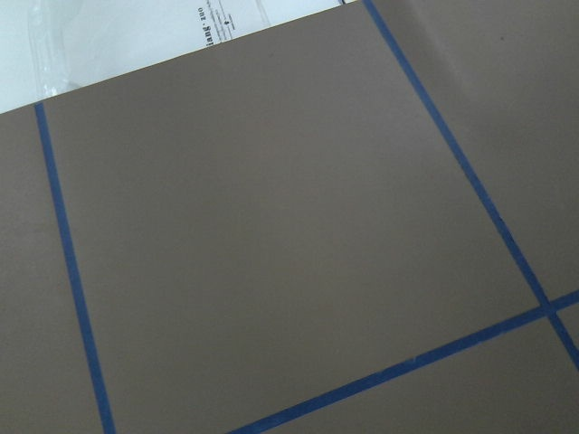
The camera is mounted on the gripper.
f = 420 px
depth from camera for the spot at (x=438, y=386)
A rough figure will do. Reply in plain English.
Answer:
36 cm or so.
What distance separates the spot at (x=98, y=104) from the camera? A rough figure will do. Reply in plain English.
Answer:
It's 47 cm away.
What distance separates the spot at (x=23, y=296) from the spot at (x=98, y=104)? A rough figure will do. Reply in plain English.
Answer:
22 cm or so.
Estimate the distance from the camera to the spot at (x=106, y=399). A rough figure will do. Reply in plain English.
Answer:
Roughly 36 cm from the viewpoint.
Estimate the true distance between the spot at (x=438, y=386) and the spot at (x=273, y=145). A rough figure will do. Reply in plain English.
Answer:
About 28 cm, straight-line.
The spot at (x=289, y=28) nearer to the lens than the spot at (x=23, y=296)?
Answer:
no
